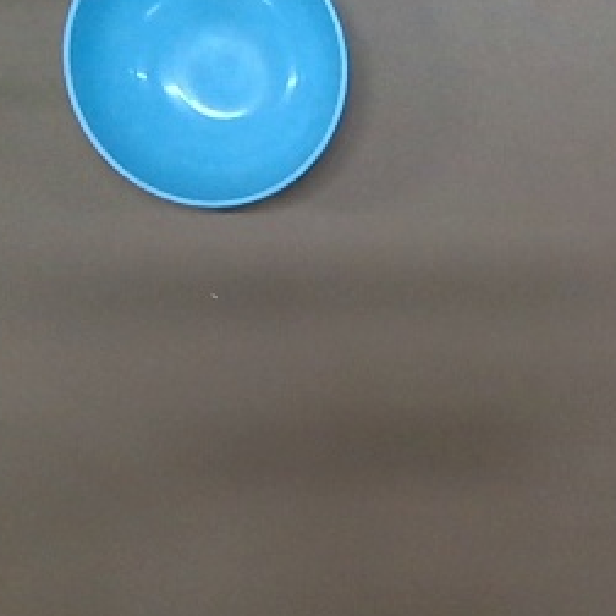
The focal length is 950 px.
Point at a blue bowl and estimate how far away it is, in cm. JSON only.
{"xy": [201, 37], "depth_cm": 48.4}
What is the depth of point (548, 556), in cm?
58.5
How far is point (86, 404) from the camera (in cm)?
54.3
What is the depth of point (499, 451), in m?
0.565
